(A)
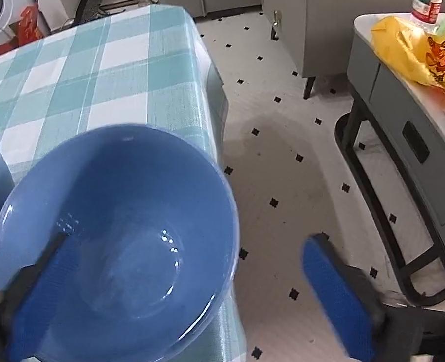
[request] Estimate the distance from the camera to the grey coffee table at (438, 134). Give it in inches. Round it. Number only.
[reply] 15
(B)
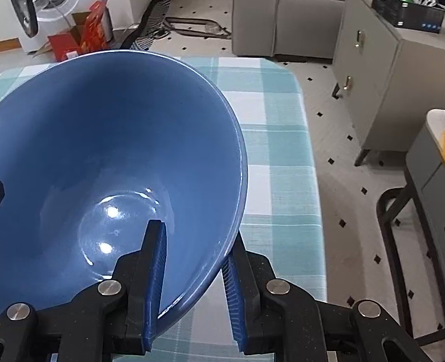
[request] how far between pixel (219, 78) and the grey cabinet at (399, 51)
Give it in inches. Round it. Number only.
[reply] 18
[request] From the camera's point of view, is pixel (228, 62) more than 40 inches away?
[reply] No.
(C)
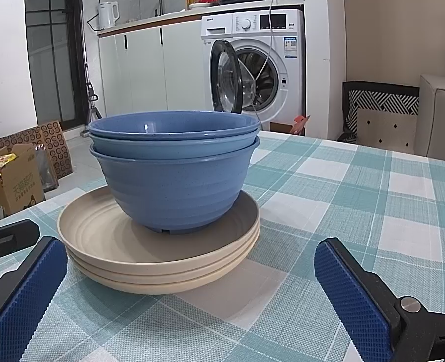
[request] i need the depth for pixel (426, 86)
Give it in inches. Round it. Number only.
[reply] 47
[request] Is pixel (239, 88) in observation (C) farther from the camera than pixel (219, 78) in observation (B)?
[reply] Yes.
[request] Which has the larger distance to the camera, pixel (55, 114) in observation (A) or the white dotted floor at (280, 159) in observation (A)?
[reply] white dotted floor at (280, 159) in observation (A)
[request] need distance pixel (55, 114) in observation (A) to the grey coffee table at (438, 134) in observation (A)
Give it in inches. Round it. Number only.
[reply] 23
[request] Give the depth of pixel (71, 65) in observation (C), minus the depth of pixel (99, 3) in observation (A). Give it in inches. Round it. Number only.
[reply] 26
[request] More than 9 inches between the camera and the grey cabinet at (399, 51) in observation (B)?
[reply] Yes.
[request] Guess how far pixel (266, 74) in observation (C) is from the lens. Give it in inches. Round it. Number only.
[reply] 61
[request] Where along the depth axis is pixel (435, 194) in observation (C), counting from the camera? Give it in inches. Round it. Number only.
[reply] 15
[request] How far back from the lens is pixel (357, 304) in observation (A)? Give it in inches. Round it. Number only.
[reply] 3
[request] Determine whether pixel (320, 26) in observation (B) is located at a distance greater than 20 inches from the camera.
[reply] Yes.
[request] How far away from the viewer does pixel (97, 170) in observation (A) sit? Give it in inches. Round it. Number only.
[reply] 9
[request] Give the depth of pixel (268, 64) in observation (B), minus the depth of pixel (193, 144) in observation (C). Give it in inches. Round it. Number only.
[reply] 12
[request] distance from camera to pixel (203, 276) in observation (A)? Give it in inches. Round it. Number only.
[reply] 7
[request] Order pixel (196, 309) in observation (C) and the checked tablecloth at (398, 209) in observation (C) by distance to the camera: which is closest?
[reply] pixel (196, 309) in observation (C)
